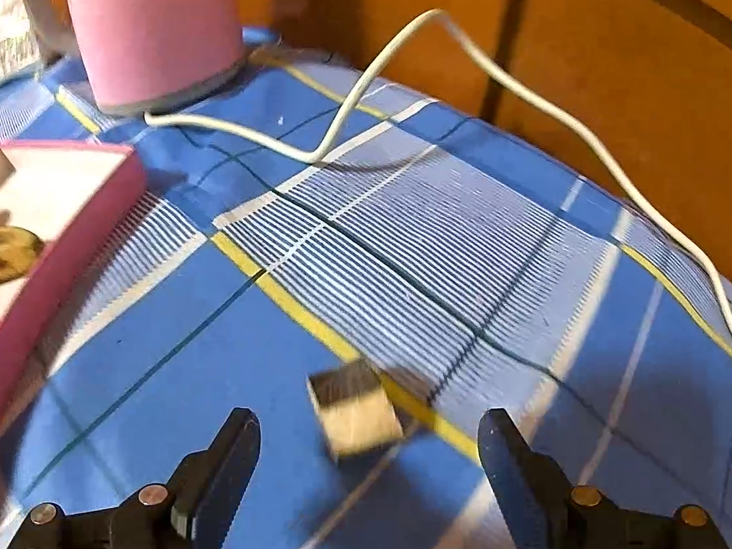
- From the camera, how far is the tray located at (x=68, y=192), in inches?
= 8.1
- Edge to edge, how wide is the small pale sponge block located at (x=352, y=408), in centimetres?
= 2.4
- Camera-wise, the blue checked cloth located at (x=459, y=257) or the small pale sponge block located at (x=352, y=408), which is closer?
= small pale sponge block
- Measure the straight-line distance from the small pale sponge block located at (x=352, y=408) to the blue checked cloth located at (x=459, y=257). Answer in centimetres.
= 10.7
